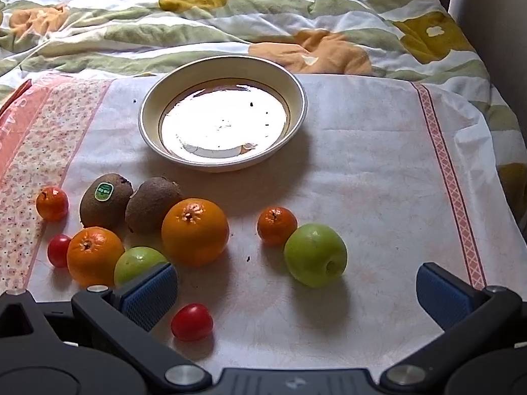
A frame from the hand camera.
### Put a dot at the midpoint of the tangerine at 194,232 and the green apple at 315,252: is the green apple to the dot's left or right?
right

### If the arm adds an item to the left end of the row formed by the tangerine at 194,232 and the green apple, which one does it go next to, the tangerine at 194,232 or the green apple?
the tangerine

### To protect a centred gripper from the cloth at 405,182, on which side should a bumper pad go, left or right?
right

